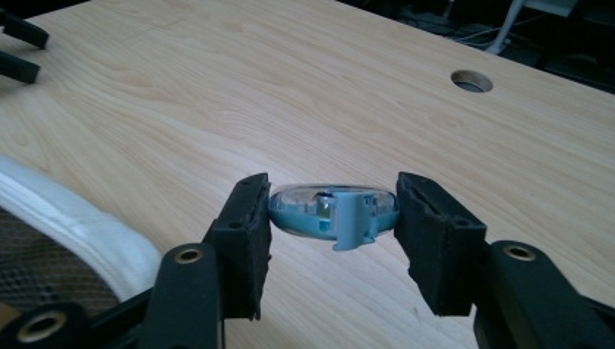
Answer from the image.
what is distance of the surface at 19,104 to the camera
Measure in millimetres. 327
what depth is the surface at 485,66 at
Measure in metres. 0.412
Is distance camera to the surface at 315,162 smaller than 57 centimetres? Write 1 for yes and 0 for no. 1
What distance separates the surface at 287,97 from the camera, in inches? 13.8
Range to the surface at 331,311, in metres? 0.204
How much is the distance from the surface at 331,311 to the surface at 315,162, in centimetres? 13.0
